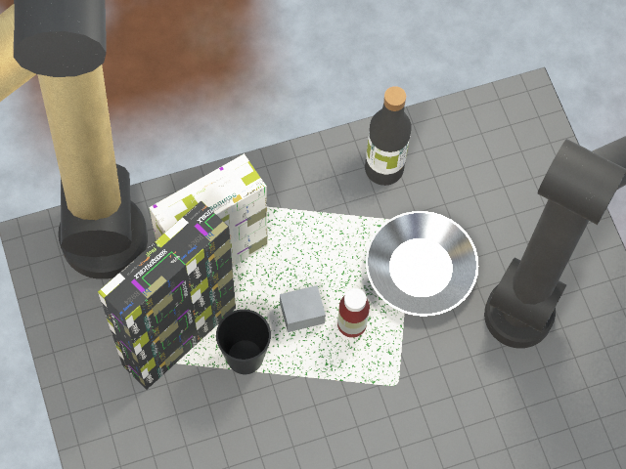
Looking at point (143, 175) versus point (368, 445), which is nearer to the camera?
point (368, 445)

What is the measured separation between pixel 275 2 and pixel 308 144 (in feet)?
3.591

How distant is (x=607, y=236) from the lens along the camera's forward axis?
217.3 centimetres

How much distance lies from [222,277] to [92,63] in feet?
1.571

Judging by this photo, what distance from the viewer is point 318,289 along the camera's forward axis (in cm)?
209.0

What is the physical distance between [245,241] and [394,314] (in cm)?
24.3

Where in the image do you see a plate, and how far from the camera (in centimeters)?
(422, 263), 214.5 centimeters

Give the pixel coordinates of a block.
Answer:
[302, 309]

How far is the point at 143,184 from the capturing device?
219.1cm

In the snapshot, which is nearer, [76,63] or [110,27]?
[76,63]

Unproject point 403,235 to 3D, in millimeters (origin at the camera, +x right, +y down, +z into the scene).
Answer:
(135, 2, 2157)

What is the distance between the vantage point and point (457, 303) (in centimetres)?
210.1

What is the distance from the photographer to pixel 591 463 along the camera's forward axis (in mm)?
2038

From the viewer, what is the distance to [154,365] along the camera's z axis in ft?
6.593

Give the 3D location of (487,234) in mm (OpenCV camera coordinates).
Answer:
(262, -1, 2171)

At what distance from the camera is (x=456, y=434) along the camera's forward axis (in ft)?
6.726

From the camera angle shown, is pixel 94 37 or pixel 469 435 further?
pixel 469 435

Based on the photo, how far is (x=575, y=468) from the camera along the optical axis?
2034 millimetres

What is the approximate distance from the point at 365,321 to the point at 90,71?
0.650m
